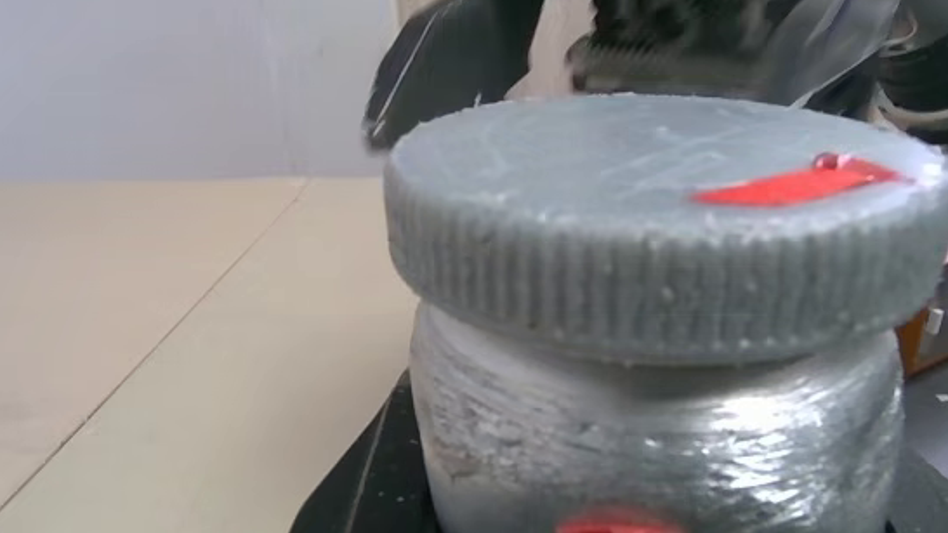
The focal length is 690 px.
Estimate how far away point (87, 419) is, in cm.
34.9
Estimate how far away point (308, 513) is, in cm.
6.5
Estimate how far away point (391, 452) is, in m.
0.071
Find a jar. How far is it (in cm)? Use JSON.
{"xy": [624, 389], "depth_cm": 5.4}
